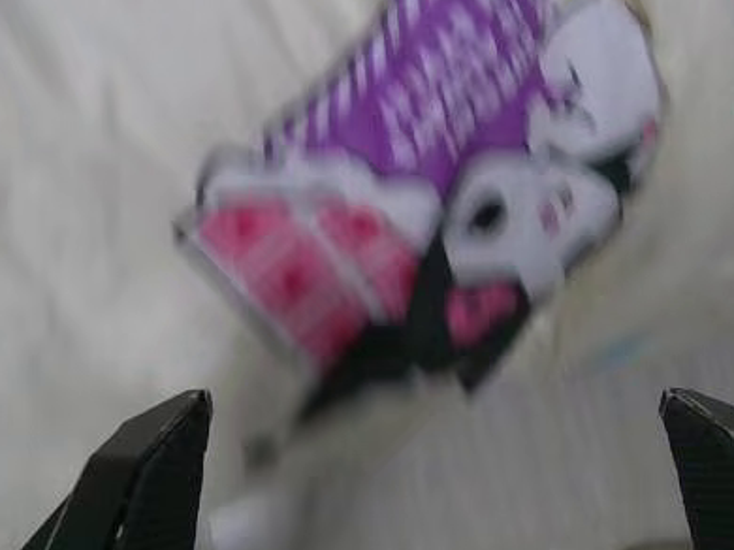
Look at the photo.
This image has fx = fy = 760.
(1) what depth is the point at column 578, row 437 at
(Unit: meters) Round it. Tell me briefly.
Solution: Somewhere near 0.67 m.
(2) what depth is the point at column 480, row 535 at
(Unit: meters) Round it. Tell me briefly.
Solution: Somewhere near 0.66 m.
(3) what depth is the point at column 51, row 545 at
(Unit: meters) Round it. Tell me briefly.
Solution: Somewhere near 0.07 m.
(4) what depth is the point at column 194, row 106 at
(Unit: meters) Round it. Tell me briefly.
Solution: Somewhere near 0.28 m.
(5) what depth is the point at column 371, row 530 at
(Unit: meters) Round it. Tell me briefly.
Solution: Somewhere near 0.65 m.
